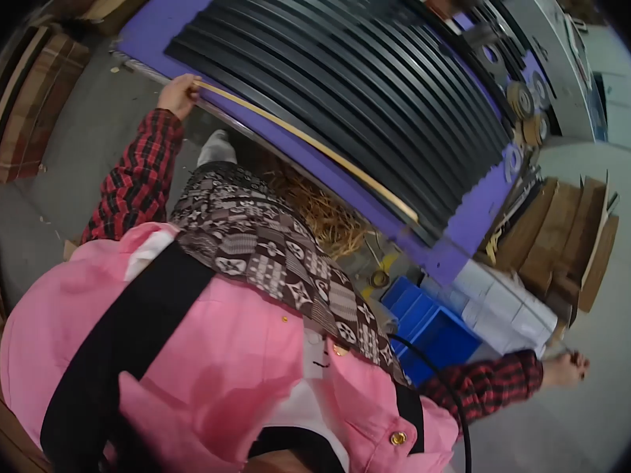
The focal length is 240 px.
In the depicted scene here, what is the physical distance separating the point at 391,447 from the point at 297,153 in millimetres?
482

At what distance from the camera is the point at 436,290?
4.755ft

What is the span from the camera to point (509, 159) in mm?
583

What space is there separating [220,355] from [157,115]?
37.0 centimetres

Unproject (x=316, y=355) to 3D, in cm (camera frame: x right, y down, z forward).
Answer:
(0.1, 9.1, 17.0)

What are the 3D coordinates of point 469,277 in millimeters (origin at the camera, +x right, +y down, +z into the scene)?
(915, 234, 1218)

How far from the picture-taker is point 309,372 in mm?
165

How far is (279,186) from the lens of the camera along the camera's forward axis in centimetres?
113.5

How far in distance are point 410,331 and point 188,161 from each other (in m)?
1.45

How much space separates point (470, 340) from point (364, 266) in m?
1.14

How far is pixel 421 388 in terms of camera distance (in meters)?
0.28

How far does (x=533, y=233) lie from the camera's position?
3.633 ft

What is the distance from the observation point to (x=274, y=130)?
1.465ft

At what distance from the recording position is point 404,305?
130.1 centimetres

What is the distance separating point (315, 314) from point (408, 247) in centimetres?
48.7

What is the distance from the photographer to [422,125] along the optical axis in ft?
1.62

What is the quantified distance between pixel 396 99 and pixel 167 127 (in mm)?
465

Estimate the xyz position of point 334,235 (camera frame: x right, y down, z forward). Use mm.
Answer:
(102, -3, 1269)
